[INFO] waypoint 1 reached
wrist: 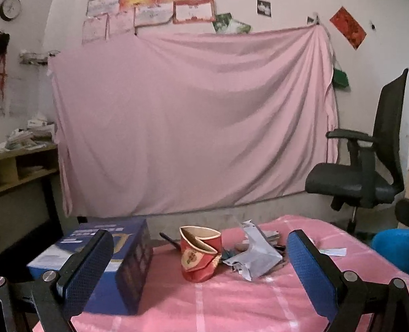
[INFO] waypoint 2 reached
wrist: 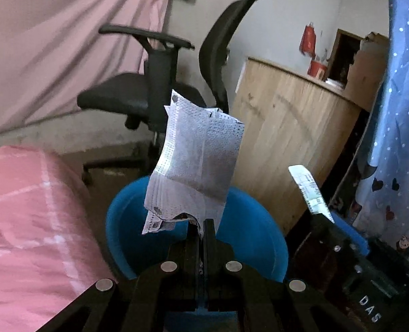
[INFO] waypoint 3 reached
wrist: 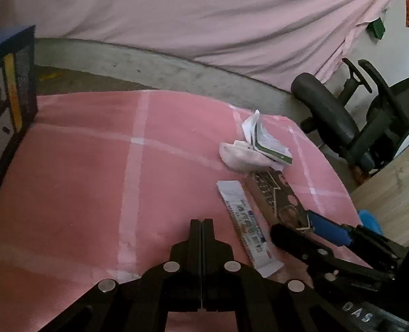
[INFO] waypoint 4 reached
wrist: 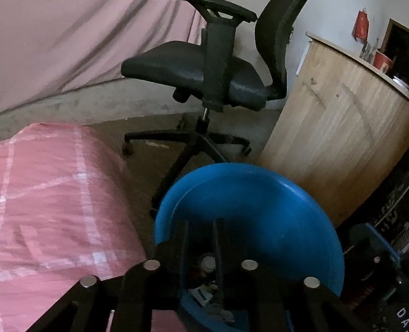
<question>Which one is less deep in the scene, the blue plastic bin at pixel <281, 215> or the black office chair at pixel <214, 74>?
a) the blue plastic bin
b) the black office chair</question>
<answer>a</answer>
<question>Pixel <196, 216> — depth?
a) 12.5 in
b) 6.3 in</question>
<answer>a</answer>
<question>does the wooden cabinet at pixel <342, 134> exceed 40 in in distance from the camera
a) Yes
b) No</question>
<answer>b</answer>
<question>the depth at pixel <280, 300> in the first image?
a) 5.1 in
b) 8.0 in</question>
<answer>b</answer>
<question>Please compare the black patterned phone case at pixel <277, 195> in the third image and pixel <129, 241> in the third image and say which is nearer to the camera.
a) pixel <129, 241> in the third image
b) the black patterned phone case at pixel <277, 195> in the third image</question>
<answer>a</answer>
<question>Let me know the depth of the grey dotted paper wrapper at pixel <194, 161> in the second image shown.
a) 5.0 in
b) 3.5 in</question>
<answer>a</answer>
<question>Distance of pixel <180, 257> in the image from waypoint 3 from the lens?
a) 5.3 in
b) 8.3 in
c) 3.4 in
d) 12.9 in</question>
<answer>c</answer>
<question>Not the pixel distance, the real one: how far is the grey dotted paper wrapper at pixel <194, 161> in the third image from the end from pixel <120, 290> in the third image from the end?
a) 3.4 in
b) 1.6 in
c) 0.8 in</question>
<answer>a</answer>
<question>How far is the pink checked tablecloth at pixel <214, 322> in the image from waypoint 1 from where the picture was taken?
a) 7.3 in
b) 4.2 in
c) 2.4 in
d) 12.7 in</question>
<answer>a</answer>
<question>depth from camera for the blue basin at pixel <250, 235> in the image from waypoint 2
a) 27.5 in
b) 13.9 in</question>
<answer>b</answer>
